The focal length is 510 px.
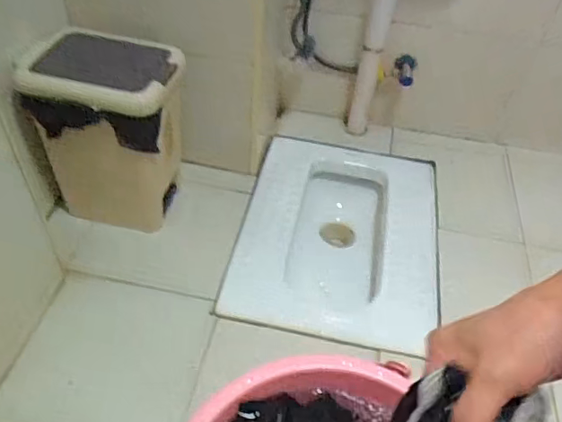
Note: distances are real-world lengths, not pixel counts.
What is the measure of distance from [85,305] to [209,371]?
25.8 cm

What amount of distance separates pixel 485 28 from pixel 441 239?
0.57 metres

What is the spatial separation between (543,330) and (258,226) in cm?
88.1

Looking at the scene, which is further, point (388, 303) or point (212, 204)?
point (212, 204)

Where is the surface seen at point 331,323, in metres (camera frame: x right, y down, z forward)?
(0.101, 0.224, 1.004)

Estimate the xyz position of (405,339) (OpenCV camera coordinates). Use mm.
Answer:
(249, 258, 1013)

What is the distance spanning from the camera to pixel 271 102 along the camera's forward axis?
131.9 centimetres

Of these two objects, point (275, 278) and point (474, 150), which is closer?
point (275, 278)

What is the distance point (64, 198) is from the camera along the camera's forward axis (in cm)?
103.0

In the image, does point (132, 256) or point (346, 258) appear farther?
point (346, 258)

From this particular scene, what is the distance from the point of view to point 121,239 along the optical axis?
1.05 metres

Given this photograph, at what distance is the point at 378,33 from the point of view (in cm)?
121.9

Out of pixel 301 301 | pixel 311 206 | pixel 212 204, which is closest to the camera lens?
pixel 301 301

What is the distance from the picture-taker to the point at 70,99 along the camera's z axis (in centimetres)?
84.4

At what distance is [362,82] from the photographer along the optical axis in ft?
4.30

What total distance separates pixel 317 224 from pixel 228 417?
2.721 feet

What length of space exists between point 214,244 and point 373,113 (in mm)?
629

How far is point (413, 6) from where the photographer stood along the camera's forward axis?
1.17 metres

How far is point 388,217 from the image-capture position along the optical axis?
133.5 centimetres

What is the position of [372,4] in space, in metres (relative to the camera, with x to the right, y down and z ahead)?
(0.218, -0.496, 1.211)

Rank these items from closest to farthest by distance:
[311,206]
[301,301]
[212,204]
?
[301,301] < [212,204] < [311,206]

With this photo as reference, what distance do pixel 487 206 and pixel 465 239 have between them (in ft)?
0.84

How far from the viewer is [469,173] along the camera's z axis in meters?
1.35
